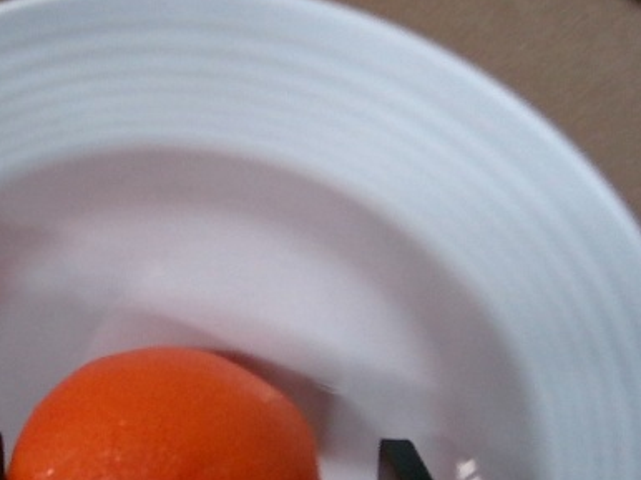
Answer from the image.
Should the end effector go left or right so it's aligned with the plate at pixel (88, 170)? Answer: left
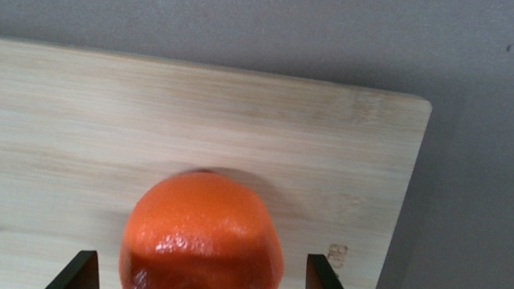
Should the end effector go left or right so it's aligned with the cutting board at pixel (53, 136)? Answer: left
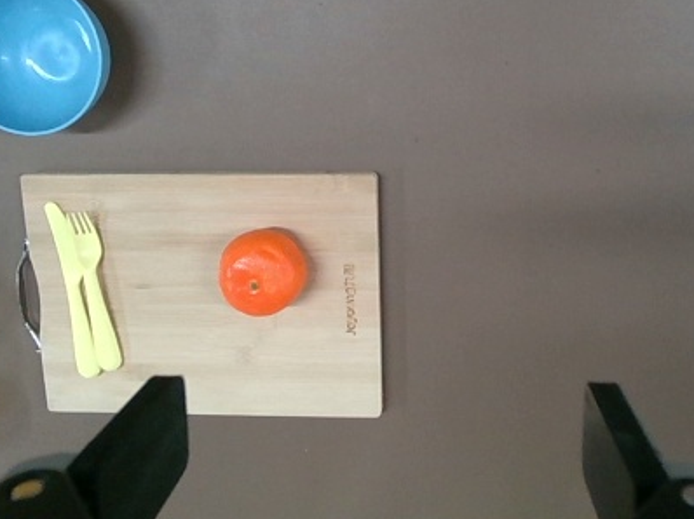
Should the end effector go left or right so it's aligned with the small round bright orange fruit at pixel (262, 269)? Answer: left
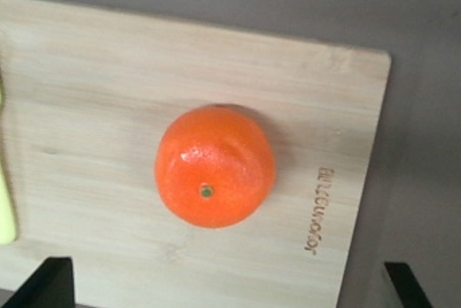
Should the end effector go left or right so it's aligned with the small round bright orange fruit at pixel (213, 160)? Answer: left
